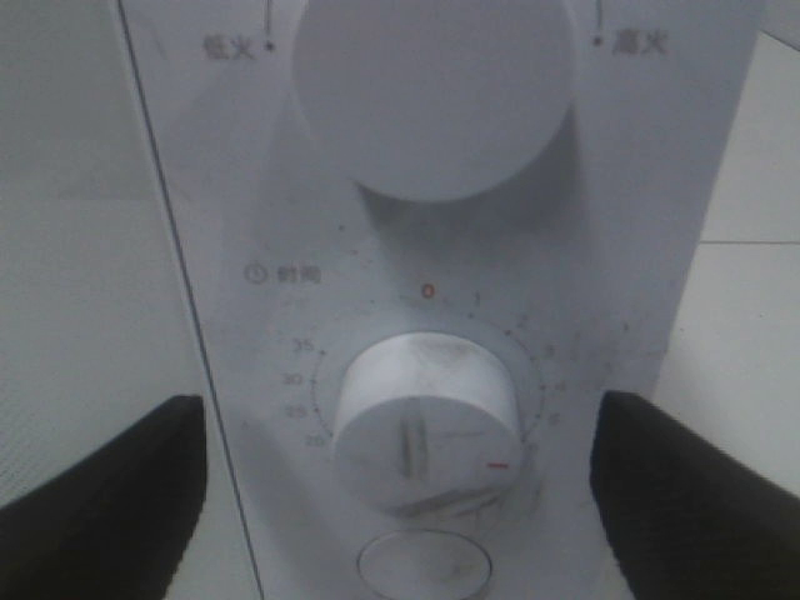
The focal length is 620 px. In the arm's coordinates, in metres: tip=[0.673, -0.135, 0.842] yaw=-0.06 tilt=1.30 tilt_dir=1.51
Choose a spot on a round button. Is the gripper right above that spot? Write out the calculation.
Round button: pixel (431, 99)
Going straight down, the gripper lands at: (401, 438)
Gap right in the picture ~ 0.003 m
Gap up in the picture ~ -0.001 m
Picture right, in the arm's axes = (cos(yaw), sin(yaw)) = (cos(-0.06), sin(-0.06)) = (0.998, -0.060)
Picture up, in the arm's axes = (-sin(yaw), cos(yaw)) = (0.060, 0.998)
Move = gap right * picture right + gap up * picture up = 0.003 * (0.998, -0.060) + (-0.001) * (0.060, 0.998) = (0.003, -0.001) m
New position = tip + move = (0.673, -0.135) + (0.003, -0.001) = (0.676, -0.136) m
Length of the move = sqrt(0.003**2 + (-0.001)**2) = 0.003 m
Lined up (within 0.02 m)? 0.003 < 0.02, so yes
